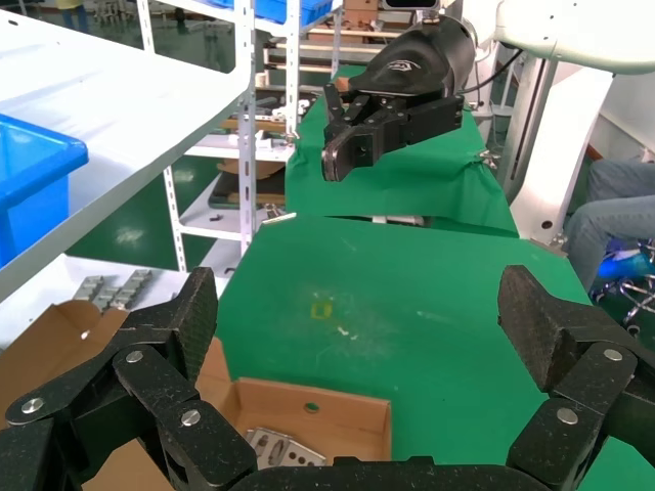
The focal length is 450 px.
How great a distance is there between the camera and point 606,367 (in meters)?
0.097

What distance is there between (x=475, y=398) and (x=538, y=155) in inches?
58.46

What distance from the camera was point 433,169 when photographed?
4.399 feet

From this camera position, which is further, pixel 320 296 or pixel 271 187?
pixel 271 187

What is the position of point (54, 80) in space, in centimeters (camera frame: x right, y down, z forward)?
(-36.3, -22.0, 58.9)

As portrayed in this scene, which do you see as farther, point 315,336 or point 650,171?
point 650,171

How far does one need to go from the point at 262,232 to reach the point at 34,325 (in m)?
0.460

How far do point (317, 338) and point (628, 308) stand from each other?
1.920 meters

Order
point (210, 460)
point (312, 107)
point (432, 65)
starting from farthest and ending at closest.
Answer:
point (312, 107) > point (432, 65) > point (210, 460)

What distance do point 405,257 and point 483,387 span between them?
0.299 meters

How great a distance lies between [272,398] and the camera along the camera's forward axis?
0.512 meters

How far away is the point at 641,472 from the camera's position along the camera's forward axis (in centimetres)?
49.3

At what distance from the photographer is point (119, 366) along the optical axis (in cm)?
10.1

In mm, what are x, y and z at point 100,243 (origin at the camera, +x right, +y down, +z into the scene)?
(-1038, -7, 2026)

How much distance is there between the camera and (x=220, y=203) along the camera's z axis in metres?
1.805

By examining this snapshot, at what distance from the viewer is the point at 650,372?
0.329 feet

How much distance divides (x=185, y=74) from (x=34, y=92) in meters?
0.213

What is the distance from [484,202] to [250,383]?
1.045m

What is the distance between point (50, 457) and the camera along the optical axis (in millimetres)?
81

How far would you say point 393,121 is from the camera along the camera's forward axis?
345 millimetres

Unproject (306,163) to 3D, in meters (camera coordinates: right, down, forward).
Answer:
(-0.063, -0.249, 1.351)

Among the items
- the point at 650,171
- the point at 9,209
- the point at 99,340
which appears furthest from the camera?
the point at 650,171
